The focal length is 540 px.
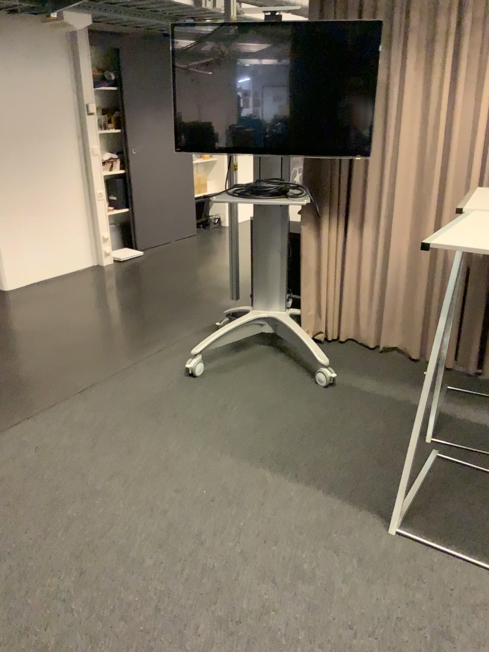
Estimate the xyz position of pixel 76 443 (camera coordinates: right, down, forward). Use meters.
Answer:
(-0.79, 0.59, 2.56)

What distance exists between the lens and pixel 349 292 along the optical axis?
137 inches

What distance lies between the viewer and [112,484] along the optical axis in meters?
2.28

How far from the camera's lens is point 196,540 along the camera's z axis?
1978mm

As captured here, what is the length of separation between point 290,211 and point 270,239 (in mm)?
363

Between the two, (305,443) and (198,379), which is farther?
(198,379)

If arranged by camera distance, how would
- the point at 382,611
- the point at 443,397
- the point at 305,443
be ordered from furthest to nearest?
the point at 443,397 → the point at 305,443 → the point at 382,611

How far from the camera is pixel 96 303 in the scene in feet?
14.5

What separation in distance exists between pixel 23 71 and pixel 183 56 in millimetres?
2390

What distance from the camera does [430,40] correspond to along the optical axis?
2.82m

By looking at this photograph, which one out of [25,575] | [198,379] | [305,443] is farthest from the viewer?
[198,379]

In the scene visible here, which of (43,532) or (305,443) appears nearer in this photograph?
(43,532)

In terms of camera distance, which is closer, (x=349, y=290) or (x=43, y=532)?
(x=43, y=532)

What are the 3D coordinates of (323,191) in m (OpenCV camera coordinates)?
(0.49, -0.78, 3.30)

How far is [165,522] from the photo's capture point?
207 centimetres

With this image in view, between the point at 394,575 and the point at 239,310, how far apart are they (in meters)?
2.42

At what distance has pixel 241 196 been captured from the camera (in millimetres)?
2943

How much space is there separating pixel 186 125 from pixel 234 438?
1.73 m

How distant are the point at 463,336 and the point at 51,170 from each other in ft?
12.9

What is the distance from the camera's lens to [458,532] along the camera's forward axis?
6.55 ft

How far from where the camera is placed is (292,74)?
2812mm

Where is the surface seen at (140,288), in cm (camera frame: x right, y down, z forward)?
(-91, -27, 478)

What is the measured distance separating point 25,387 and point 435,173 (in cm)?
258
